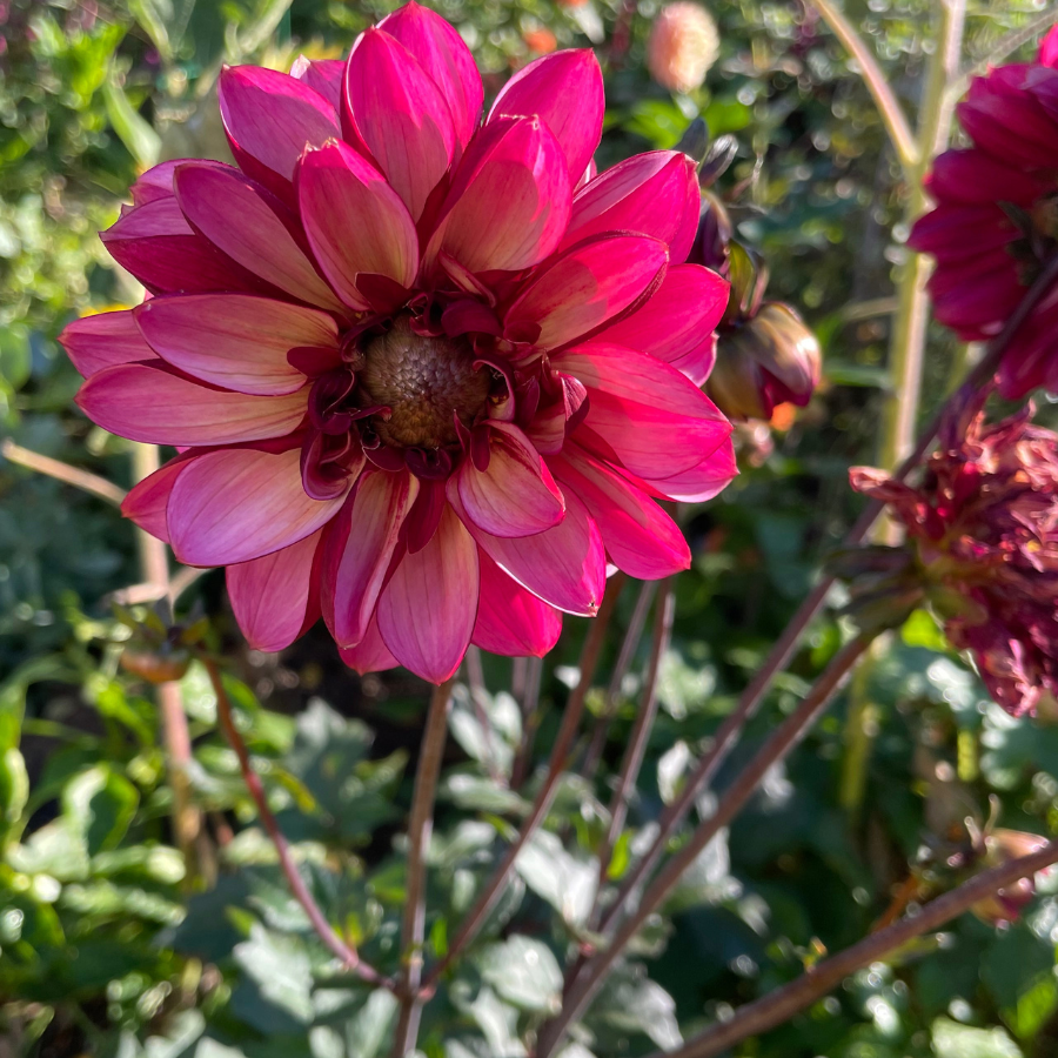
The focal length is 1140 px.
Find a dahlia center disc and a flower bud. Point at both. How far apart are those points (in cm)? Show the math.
Dahlia center disc: pixel (422, 386), depth ≈ 17.5 cm
Flower bud: pixel (764, 363), depth ≈ 19.2 cm
Difference across the image ≈ 5.7 cm
Depth difference = 19.2 - 17.5 = 1.7 cm
Distance = sqrt(difference across the image^2 + depth difference^2) = sqrt(5.7^2 + 1.7^2) = 5.9 cm
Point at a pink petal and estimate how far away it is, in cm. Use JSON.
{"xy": [182, 408], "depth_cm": 17.1}
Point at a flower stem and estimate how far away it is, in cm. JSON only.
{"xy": [546, 789], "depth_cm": 23.2}
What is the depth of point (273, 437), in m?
0.174
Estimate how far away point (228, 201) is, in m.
0.158
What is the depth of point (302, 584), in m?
0.180
